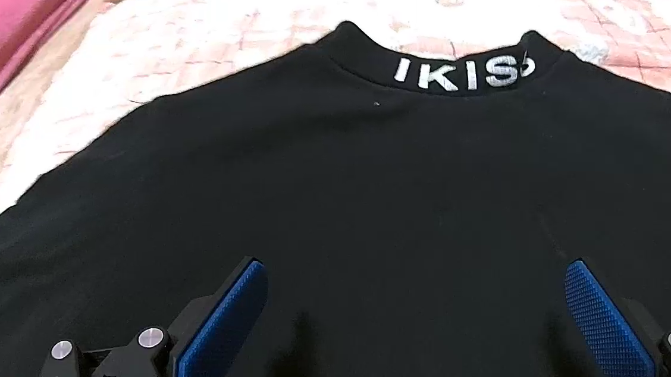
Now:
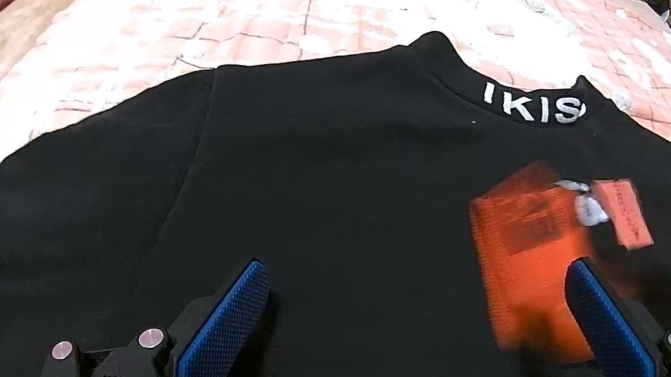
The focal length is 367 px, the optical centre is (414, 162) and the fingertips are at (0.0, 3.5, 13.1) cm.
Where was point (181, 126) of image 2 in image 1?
[131, 153]
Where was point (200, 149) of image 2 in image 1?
[145, 168]
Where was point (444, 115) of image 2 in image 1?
[353, 102]
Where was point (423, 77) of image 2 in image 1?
[330, 69]
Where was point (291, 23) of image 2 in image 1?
[230, 42]
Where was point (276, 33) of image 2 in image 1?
[216, 55]
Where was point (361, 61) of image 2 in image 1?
[268, 68]
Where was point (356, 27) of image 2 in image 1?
[289, 32]
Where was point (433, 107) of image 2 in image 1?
[342, 97]
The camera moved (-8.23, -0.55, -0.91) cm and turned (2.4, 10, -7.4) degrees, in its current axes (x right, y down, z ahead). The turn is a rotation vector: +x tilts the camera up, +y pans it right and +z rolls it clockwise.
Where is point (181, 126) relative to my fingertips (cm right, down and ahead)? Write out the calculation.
Same point in image 1: (131, 153)
Lens distortion: too large to triangulate
Depth by eye ≈ 13.9 cm
Right of the camera ≈ -10.3 cm
Down from the camera ≈ -1.6 cm
Offset = (right, down, depth) - fingertips = (-10.3, -1.6, 13.9) - (0.0, 3.5, 13.1) = (-10.3, -5.1, 0.8) cm
Between the fingers? no
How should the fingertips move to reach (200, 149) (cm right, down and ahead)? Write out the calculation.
Same point in image 1: (145, 168)
Lens distortion: too large to triangulate
Depth by eye ≈ 13.6 cm
Right of the camera ≈ -9.0 cm
Down from the camera ≈ -0.5 cm
Offset = (right, down, depth) - fingertips = (-9.0, -0.5, 13.6) - (0.0, 3.5, 13.1) = (-9.0, -4.0, 0.5) cm
Between the fingers? no
